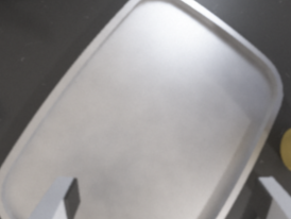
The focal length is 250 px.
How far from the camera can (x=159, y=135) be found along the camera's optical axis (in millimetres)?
209

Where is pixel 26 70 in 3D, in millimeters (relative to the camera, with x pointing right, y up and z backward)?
(-108, 37, -203)

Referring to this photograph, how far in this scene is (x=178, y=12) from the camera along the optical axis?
23.9 cm

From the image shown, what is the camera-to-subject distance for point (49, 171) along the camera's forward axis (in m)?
0.186

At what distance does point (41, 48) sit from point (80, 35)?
0.124 feet

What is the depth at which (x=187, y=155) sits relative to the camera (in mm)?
209

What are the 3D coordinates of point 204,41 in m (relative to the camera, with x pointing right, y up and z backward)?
(0.059, 0.070, -0.237)

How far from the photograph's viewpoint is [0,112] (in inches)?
7.55

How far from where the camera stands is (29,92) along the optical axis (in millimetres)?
200

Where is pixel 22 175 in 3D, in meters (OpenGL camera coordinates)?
(-0.103, -0.054, -0.181)

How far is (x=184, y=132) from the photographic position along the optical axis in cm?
21.3

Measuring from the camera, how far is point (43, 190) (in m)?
0.182

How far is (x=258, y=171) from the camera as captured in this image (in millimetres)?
222
